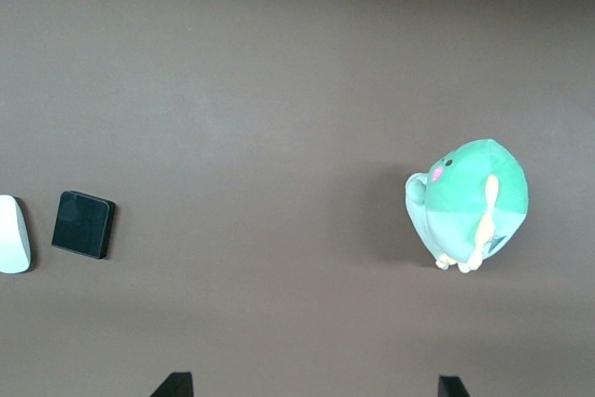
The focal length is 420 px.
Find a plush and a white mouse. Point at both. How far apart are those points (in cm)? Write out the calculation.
Plush: pixel (467, 206), depth ≈ 40.1 cm
White mouse: pixel (15, 249), depth ≈ 59.9 cm
Offset in the image plane ≈ 60.0 cm
Depth offset = 59.9 − 40.1 = 19.8 cm
Total distance = √(offset in the image plane² + depth offset²) = √(60.0² + 19.8²) = 63.2 cm
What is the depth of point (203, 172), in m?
0.587
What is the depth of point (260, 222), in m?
0.590
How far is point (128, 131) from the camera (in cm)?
58.6
